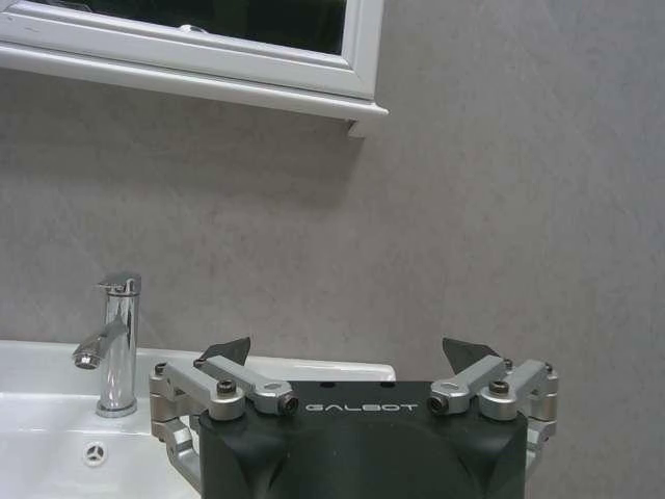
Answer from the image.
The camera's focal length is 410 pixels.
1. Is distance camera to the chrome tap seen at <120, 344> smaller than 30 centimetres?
No
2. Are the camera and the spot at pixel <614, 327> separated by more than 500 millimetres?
Yes
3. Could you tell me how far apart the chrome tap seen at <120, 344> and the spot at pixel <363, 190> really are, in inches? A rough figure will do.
16 inches
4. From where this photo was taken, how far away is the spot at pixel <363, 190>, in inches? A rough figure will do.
26 inches
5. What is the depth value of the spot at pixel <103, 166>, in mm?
599 millimetres
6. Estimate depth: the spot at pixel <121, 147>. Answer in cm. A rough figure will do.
60 centimetres
